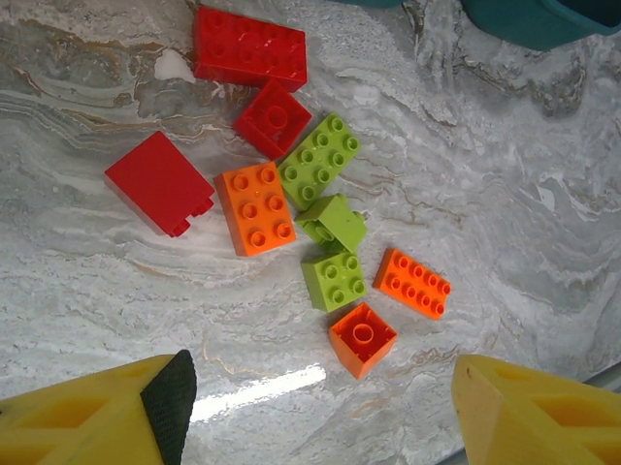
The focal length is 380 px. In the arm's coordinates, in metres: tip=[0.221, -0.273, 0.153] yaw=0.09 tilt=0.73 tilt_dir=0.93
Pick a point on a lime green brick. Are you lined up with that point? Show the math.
Lime green brick: at (307, 171)
Going straight down, the gripper lands at: (193, 312)
Gap right in the image ≈ 0.064 m
Gap up in the image ≈ 0.084 m
Image right, in the arm's axes = (cos(yaw), sin(yaw)) = (cos(0.09), sin(0.09)) = (0.996, 0.090)
Image up, in the arm's axes = (-sin(yaw), cos(yaw)) = (-0.090, 0.996)
Move = gap right * image right + gap up * image up = 0.064 * (0.996, 0.090) + 0.084 * (-0.090, 0.996) = (0.056, 0.089) m
Goal = tip + move = (0.221, -0.273) + (0.056, 0.089) = (0.277, -0.184) m
Length of the move = sqrt(0.056^2 + 0.089^2) = 0.105 m
Lined up (within 0.02 m)? 0.105 >= 0.02, so no
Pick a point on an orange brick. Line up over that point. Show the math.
Orange brick: at (255, 208)
Going straight down, the gripper lands at: (193, 312)
Gap right in the image ≈ 0.026 m
Gap up in the image ≈ 0.057 m
Image right, in the arm's axes = (cos(yaw), sin(yaw)) = (cos(0.09), sin(0.09)) = (0.996, 0.090)
Image up, in the arm's axes = (-sin(yaw), cos(yaw)) = (-0.090, 0.996)
Move = gap right * image right + gap up * image up = 0.026 * (0.996, 0.090) + 0.057 * (-0.090, 0.996) = (0.021, 0.059) m
Goal = tip + move = (0.221, -0.273) + (0.021, 0.059) = (0.242, -0.214) m
Length of the move = sqrt(0.021^2 + 0.059^2) = 0.063 m
Lined up to begin with (within 0.02 m)? 0.063 >= 0.02, so no
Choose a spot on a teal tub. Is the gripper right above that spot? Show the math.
Teal tub: at (538, 24)
Going straight down, the gripper lands at: (193, 312)
Gap right in the image ≈ 0.259 m
Gap up in the image ≈ 0.224 m
Image right, in the arm's axes = (cos(yaw), sin(yaw)) = (cos(0.09), sin(0.09)) = (0.996, 0.090)
Image up, in the arm's axes = (-sin(yaw), cos(yaw)) = (-0.090, 0.996)
Move = gap right * image right + gap up * image up = 0.259 * (0.996, 0.090) + 0.224 * (-0.090, 0.996) = (0.238, 0.246) m
Goal = tip + move = (0.221, -0.273) + (0.238, 0.246) = (0.459, -0.027) m
Length of the move = sqrt(0.238^2 + 0.246^2) = 0.342 m
Lined up (within 0.02 m)? 0.342 >= 0.02, so no
